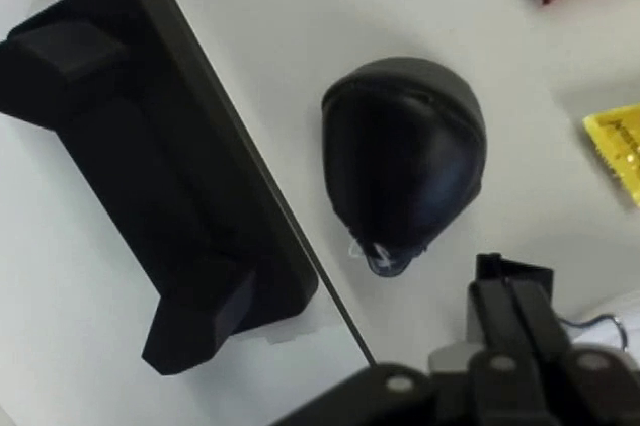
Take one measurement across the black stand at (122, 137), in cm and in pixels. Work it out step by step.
Physical size: about 12.9 cm
Edge pixels: (44, 9), (240, 332)
Size in the image = sqrt((240 - 44)^2 + (332 - 9)^2) = 378 px
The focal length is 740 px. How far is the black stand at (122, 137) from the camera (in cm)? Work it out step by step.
Depth = focal length * physical size / size in the image = 740 * 12.9 / 378 = 25.3 cm
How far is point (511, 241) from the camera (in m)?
0.269
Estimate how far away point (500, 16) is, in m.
0.234
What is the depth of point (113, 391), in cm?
34.6
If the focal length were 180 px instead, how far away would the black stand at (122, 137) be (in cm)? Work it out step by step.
Depth = focal length * physical size / size in the image = 180 * 12.9 / 378 = 6.1 cm
